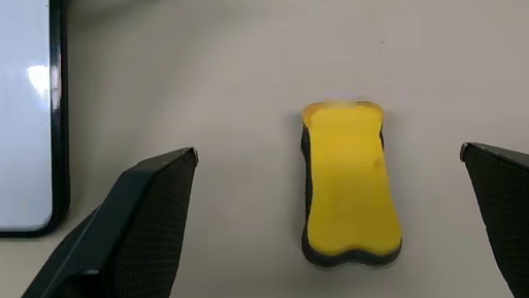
Input: Tell me the actual length of the eraser. A rough figure will do. Don't use digits.
Output: seven centimetres
Input: Teleop here, how wide is the eraser so I can set the jaws? A rough figure will do. Don't use digits.
Output: three centimetres
Input: Estimate how far from the lens the eraser is. A rough figure will do. Don't use digits.
Output: sixteen centimetres
